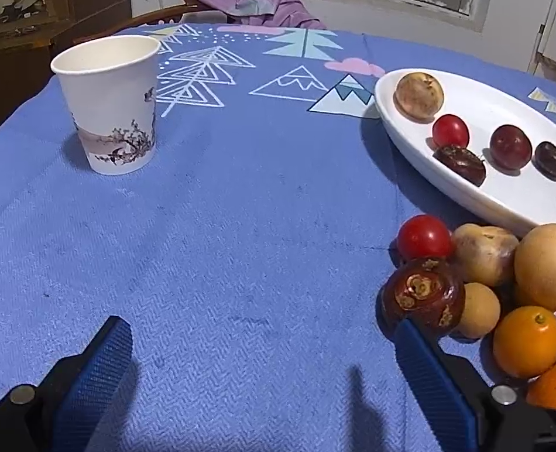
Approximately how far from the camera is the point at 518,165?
25.4 centimetres

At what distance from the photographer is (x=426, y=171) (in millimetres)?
219

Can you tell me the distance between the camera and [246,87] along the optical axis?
342 mm

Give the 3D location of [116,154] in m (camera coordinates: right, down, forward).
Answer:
(-0.107, -0.047, 0.219)

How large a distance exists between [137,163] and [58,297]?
0.11m

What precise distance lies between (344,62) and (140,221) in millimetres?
334

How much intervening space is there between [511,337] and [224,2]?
1.08 metres

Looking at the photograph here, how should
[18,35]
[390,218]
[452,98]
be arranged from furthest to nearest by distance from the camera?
[18,35] > [452,98] > [390,218]

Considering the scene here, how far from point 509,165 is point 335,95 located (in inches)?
7.15

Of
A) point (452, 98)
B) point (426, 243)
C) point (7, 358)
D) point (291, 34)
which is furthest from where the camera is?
point (291, 34)

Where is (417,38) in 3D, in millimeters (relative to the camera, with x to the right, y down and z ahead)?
(548, -725, 1192)

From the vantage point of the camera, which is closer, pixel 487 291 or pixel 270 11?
pixel 487 291

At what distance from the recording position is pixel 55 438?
5.8 cm

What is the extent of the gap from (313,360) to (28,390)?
0.385 feet

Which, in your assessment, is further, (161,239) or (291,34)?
(291,34)

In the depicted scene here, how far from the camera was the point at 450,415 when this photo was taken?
2.85 inches

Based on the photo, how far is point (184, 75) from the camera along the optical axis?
35.8 centimetres

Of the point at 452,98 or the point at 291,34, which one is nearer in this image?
the point at 452,98

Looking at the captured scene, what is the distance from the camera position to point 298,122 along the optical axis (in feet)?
0.98

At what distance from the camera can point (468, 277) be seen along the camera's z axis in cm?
17.1

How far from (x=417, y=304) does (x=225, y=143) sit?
183 mm

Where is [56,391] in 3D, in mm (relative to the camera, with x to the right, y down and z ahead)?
(-53, 40, 68)

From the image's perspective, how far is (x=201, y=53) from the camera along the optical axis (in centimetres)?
40.4
